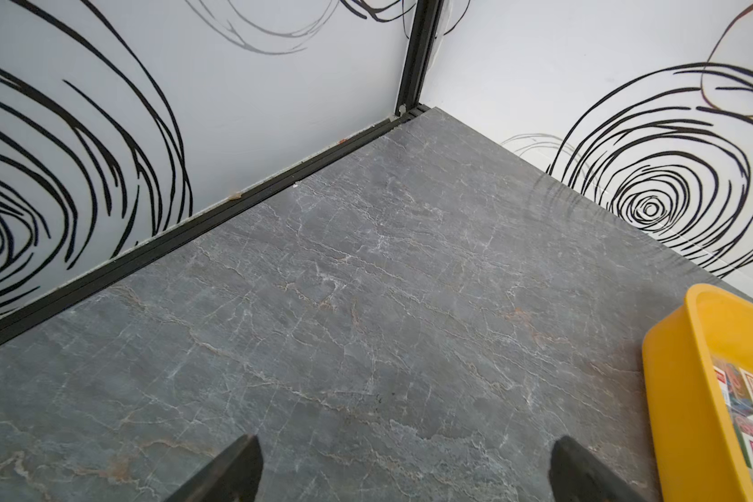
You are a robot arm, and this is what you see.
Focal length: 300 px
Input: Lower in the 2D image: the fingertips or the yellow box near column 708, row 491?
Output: the yellow box near column 708, row 491
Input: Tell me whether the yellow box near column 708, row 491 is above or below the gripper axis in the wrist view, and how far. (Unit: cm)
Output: down: 11.0
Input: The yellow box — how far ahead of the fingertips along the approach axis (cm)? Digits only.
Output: 4.8
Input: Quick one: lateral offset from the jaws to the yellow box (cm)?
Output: right: 18.8
